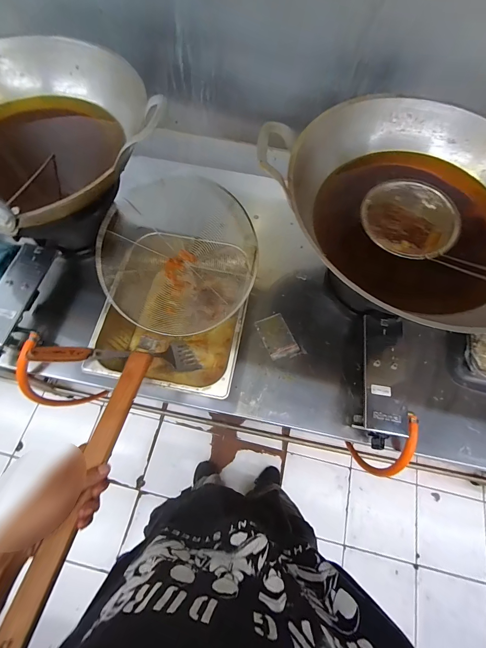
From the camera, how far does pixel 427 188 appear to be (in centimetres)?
55.5

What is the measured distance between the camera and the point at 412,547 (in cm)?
128.9

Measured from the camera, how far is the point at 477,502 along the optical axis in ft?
4.447

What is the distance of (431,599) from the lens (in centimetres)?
122.0

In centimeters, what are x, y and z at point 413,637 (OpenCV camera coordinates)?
(66.6, 122.7, 118.2)

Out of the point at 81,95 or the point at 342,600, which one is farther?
the point at 81,95

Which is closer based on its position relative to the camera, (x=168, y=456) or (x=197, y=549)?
(x=197, y=549)

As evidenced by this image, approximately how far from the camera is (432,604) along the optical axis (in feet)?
3.983

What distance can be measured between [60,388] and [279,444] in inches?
42.18

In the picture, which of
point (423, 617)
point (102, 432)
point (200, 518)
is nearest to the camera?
point (102, 432)

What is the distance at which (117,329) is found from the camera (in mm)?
603

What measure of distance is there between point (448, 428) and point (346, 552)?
36.02 inches

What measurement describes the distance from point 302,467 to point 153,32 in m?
1.644

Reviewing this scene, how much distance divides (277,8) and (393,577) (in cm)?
193.3

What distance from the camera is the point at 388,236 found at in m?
0.542

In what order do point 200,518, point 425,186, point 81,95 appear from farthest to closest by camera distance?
point 81,95 → point 425,186 → point 200,518

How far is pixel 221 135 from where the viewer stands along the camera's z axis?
1028 millimetres

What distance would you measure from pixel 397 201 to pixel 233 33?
1.926 ft

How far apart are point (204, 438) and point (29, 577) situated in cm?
113.7

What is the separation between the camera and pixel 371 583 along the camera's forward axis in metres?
1.246

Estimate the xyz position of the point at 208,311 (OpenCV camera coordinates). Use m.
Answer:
(-0.079, -0.029, 0.700)

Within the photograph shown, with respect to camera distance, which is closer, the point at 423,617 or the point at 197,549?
the point at 197,549

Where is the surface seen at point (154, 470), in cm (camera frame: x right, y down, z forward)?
(-40.6, 67.3, 138.4)
